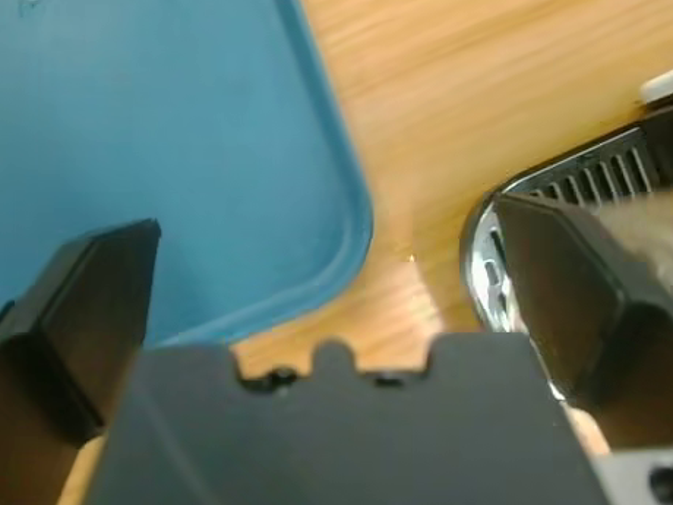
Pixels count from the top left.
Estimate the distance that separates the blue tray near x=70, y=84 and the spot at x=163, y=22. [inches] 1.6 inches.
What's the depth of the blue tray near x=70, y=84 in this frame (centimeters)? 15.3 centimeters.
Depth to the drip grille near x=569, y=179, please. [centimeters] 14.8 centimeters.
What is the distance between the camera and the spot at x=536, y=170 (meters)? 0.148 meters.
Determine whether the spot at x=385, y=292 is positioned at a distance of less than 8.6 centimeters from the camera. No.
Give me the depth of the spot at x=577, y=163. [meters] 0.148 meters.
